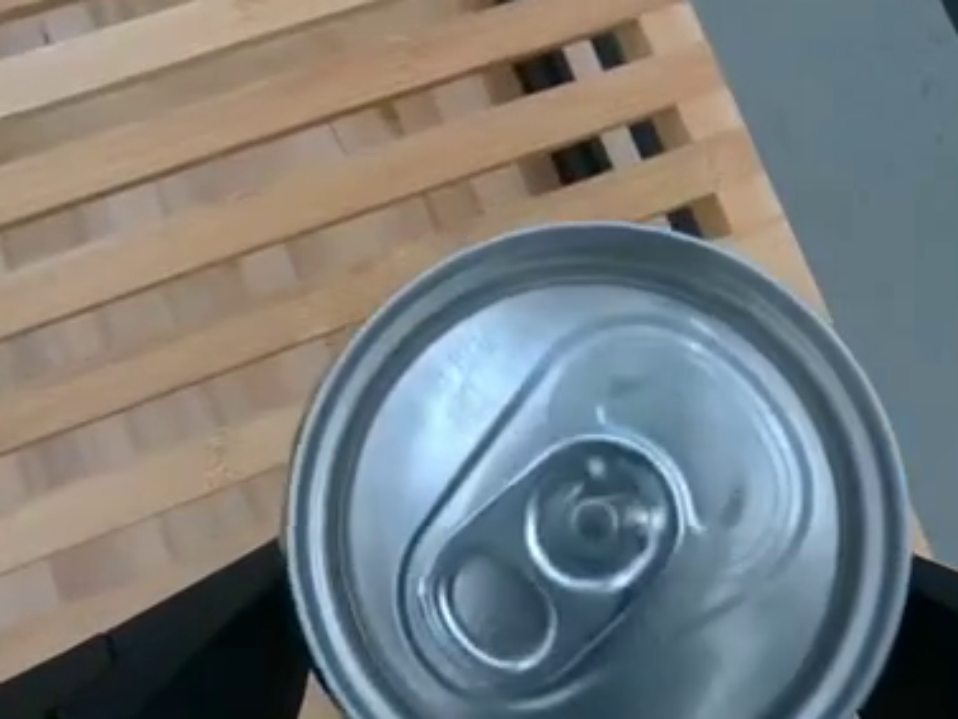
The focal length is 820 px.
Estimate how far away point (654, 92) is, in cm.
22.5
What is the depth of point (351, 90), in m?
0.216
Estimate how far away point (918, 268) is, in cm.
133.6
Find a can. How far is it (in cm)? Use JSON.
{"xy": [595, 537], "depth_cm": 8.2}
